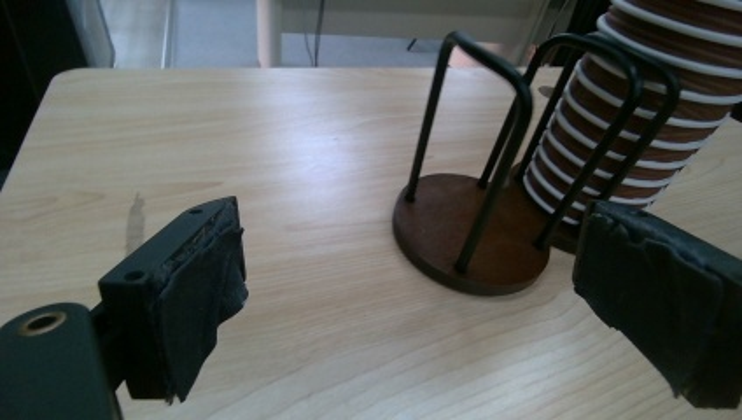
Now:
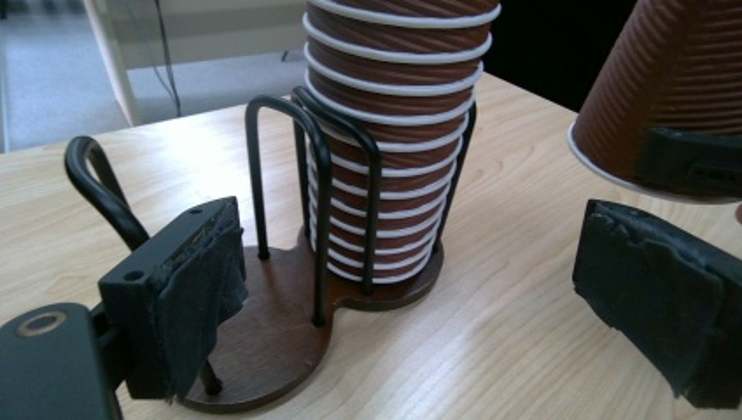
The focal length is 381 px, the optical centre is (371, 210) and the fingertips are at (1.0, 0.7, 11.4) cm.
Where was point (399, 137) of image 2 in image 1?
[699, 86]
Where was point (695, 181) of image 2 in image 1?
out of view
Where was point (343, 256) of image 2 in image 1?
[556, 189]
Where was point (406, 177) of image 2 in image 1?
[680, 129]
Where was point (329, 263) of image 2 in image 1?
[534, 192]
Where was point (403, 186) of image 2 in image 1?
[672, 137]
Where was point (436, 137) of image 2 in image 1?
[728, 94]
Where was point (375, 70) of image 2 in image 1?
[706, 16]
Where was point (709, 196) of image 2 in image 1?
out of view
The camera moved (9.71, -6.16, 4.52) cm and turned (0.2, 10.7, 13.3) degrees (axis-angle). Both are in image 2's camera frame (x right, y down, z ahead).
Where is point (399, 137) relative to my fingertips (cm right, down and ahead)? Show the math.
Same point in image 1: (699, 86)
Lens distortion: small
Corrected for the turn = (699, 86) rotated by (-0.2, -10.7, -13.3) degrees = (561, 46)
Shift in x = 561 - 399 = 162 px
Pixels from centre = 561 - 371 = 190 px
Depth = (focal length × move right - pixels from centre × move ahead) / shift = (381 × 9.71 - 190 × 4.52) / 162 = (3699.51 - 858.8) / 162 = 2840.71 / 162 = 17.5 cm
Right of the camera = (x - centre x) × depth / focal length = (399 - 371) × 17.5 / 381 = 1.3 cm
Down from the camera = (y - centre y) × depth / focal length = (137 - 210) × 17.5 / 381 = -3.4 cm
Offset = (right, down, depth) - fingertips = (1.3, -3.4, 17.5) - (1.0, 0.7, 11.4) = (0.3, -4.1, 6.1) cm
Is that point where the fingertips would close? no
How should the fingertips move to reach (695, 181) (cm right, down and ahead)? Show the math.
Same point in image 1: out of view, so can't triangulate
Estimated depth ≈ 16.1 cm
Right of the camera ≈ 13.9 cm
Down from the camera ≈ -1.3 cm
Offset = (right, down, depth) - fingertips = (13.9, -1.3, 16.1) - (1.0, 0.7, 11.4) = (12.9, -2.0, 4.7) cm
Is that point where the fingertips would close? no
